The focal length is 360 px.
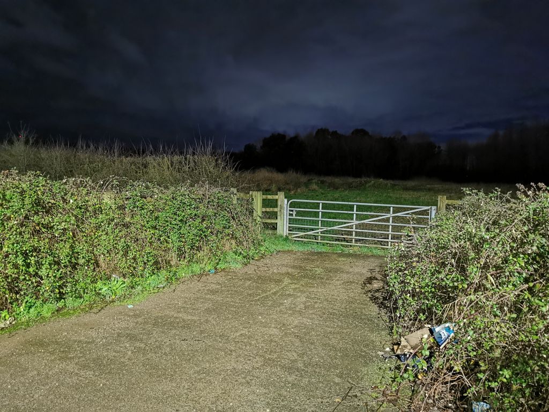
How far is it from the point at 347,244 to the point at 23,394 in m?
8.44

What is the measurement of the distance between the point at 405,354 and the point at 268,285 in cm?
325

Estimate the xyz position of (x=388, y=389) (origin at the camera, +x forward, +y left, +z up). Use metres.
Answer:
(3.33, -1.05, -1.68)

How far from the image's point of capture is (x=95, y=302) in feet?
17.9

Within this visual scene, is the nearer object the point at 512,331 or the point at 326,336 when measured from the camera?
the point at 512,331

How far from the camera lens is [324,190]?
38094mm

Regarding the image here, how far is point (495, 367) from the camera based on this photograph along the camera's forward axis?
2.76 m

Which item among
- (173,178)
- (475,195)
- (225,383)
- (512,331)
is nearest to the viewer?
(512,331)

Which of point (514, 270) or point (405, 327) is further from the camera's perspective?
point (405, 327)

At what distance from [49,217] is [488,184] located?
5200cm

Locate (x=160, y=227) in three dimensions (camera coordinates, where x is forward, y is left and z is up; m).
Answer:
(6.72, 2.11, -0.40)

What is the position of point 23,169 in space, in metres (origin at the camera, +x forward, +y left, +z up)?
(11.40, 7.89, 1.14)

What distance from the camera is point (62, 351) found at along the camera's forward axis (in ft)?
13.2

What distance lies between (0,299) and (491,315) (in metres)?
5.69

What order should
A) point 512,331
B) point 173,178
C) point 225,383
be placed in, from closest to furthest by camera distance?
point 512,331 < point 225,383 < point 173,178

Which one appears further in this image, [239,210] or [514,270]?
[239,210]

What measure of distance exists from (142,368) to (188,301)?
6.45ft

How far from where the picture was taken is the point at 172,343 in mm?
4227

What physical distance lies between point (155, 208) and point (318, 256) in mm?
4225

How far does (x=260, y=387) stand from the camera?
3.39m

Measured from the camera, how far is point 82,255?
18.0ft

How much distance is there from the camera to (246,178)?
506 inches

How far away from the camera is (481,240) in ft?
11.6
